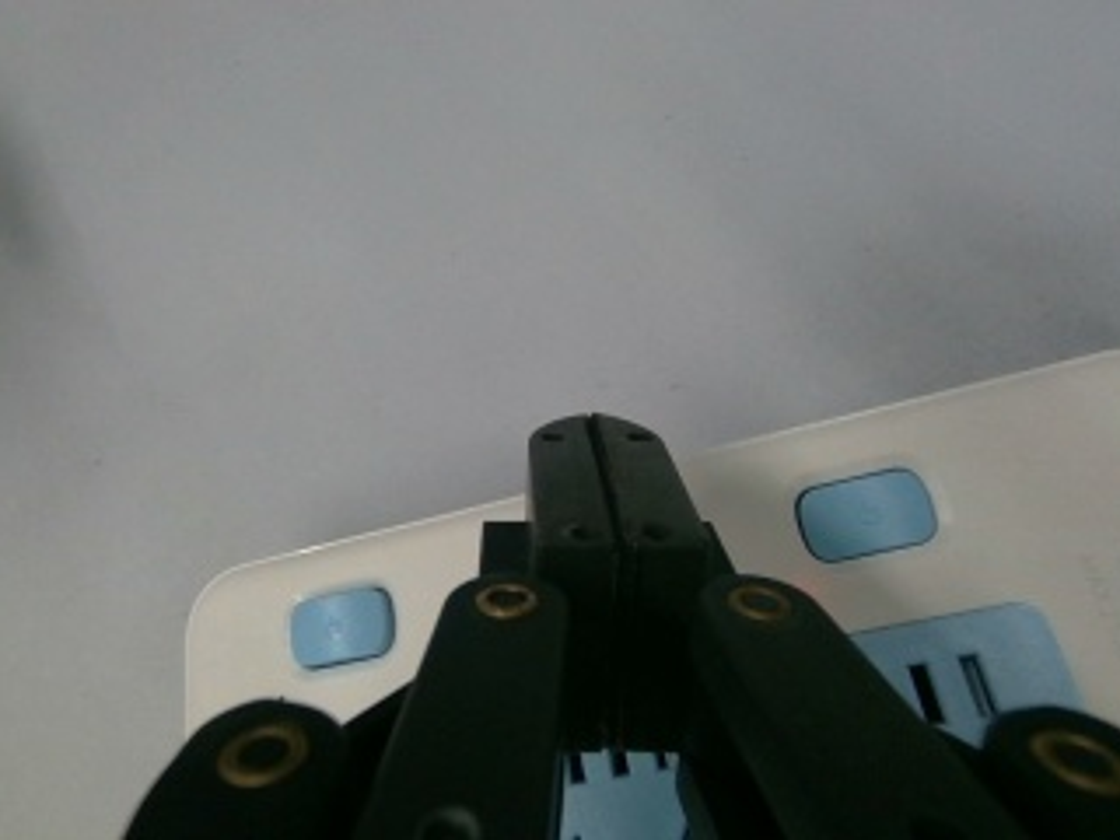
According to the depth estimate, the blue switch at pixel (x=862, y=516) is 107 mm from the camera.
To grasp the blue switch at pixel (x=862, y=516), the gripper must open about 11 mm.
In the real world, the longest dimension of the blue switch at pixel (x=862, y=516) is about 17 mm.
